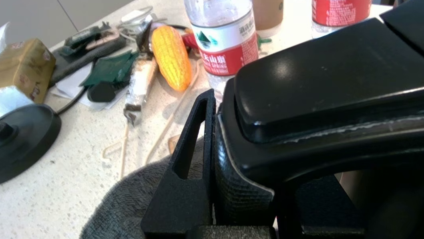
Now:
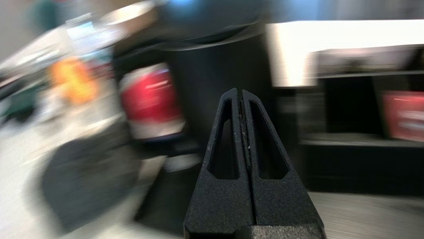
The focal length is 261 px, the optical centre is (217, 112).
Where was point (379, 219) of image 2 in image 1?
out of view
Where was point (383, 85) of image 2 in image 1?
out of view
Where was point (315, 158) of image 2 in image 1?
out of view
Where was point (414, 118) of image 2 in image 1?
out of view
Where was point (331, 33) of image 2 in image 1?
out of view
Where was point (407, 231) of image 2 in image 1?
out of view
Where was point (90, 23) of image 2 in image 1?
out of view
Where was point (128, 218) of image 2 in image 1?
out of view
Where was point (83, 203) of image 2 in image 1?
out of view
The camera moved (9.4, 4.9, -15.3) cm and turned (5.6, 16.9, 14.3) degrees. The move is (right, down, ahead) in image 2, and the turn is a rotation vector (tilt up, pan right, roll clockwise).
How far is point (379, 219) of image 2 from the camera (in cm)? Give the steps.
Same point in image 1: out of view, so can't triangulate
Depth by eye: about 25.9 cm
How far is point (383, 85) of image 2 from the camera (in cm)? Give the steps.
Same point in image 1: out of view, so can't triangulate
Depth by eye: about 29.3 cm
